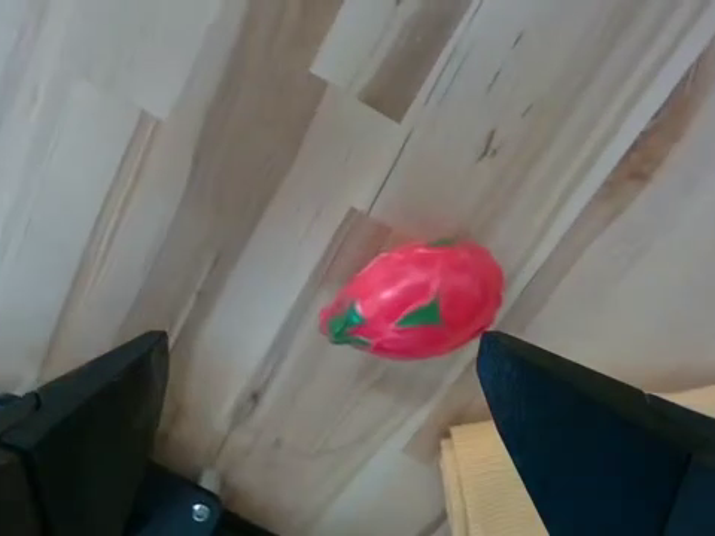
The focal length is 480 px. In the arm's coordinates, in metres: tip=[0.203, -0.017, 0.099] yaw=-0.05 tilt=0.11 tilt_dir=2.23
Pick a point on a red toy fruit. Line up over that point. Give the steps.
Red toy fruit: at (414, 305)
Where the gripper would land: (333, 248)
Error right in the image ≈ 0.030 m
Error up in the image ≈ -0.013 m
Image right, in the arm's axes = (cos(yaw), sin(yaw)) = (cos(-0.05), sin(-0.05)) = (0.999, -0.050)
Image up, in the arm's axes = (-sin(yaw), cos(yaw)) = (0.050, 0.999)
Move = error right * image right + error up * image up = 0.030 * (0.999, -0.050) + (-0.013) * (0.050, 0.999) = (0.029, -0.014) m
Target = tip + move = (0.203, -0.017) + (0.029, -0.014) = (0.232, -0.031) m
Length of the move = sqrt(0.029^2 + (-0.014)^2) = 0.032 m
Lined up to begin with (within 0.02 m)? 0.032 >= 0.02, so no
